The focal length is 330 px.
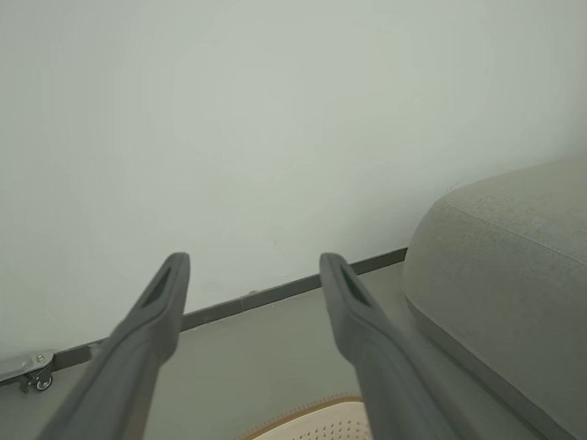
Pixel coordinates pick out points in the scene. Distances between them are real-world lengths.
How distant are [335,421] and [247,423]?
0.210 meters

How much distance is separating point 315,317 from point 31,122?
29.94 inches

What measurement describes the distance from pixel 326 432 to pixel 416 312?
35.7 centimetres

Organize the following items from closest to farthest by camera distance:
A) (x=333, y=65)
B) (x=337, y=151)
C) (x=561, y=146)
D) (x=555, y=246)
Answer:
(x=555, y=246), (x=333, y=65), (x=337, y=151), (x=561, y=146)

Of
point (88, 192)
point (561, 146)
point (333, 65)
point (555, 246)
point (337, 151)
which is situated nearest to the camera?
point (555, 246)

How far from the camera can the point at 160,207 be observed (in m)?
0.691

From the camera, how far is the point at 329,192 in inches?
34.05

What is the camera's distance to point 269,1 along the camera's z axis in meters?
0.635

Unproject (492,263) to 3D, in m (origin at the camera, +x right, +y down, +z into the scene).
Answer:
(0.321, 0.072, 0.553)

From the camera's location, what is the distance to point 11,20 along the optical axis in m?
0.481

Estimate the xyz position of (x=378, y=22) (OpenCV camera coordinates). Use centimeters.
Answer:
(18.1, -42.6, 73.9)

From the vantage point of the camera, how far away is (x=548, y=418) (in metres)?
0.509

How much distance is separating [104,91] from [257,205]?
390 mm

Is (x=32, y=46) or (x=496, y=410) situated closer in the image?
(x=32, y=46)

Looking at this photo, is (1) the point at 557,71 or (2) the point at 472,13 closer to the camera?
(2) the point at 472,13

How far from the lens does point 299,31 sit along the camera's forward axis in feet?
2.231

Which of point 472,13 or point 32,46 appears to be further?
point 472,13

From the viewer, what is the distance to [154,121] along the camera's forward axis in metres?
0.626

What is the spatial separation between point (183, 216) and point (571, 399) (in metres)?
0.739

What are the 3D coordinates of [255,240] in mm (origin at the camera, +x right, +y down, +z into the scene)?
(-97, 51, 825)

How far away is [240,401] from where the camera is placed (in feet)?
2.135

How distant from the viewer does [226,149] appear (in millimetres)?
708

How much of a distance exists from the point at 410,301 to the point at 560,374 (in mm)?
306
